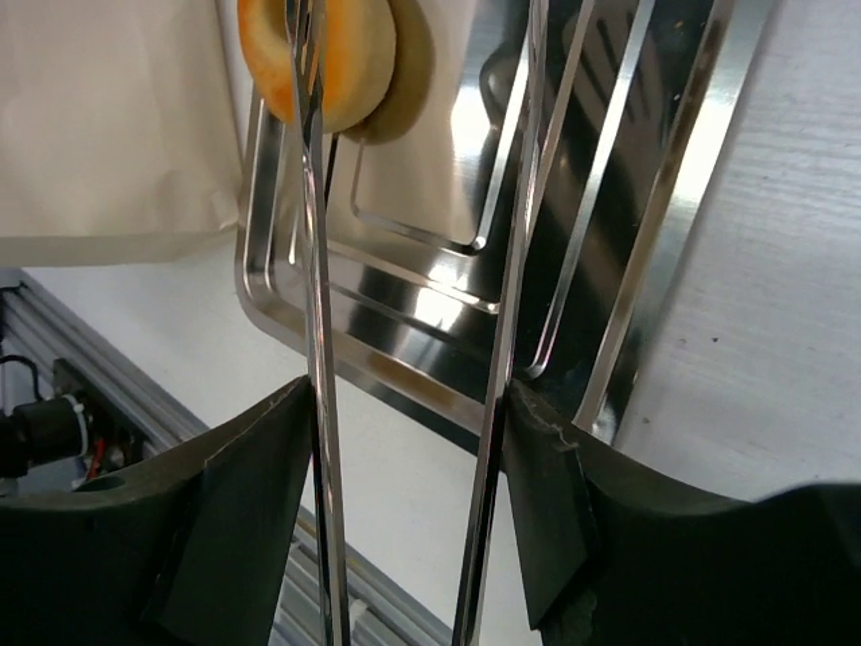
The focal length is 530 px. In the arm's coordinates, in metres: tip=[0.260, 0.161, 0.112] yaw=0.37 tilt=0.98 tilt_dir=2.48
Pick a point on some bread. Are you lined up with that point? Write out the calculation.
Bread: at (359, 26)
Where the gripper would land if lowered straight down: (555, 352)
Gap right in the image ≈ -0.081 m
Gap up in the image ≈ 0.144 m
Image right, in the arm's axes = (cos(yaw), sin(yaw)) = (cos(0.37), sin(0.37)) = (0.932, 0.362)
Image up, in the arm's axes = (-sin(yaw), cos(yaw)) = (-0.362, 0.932)
Move = gap right × image right + gap up × image up = -0.081 × (0.932, 0.362) + 0.144 × (-0.362, 0.932) = (-0.128, 0.105) m
New position = tip + move = (0.260, 0.161) + (-0.128, 0.105) = (0.132, 0.266) m
Length of the move = √((-0.128)² + 0.105²) = 0.166 m
Lined up (within 0.02 m)? 0.166 ≥ 0.02, so no
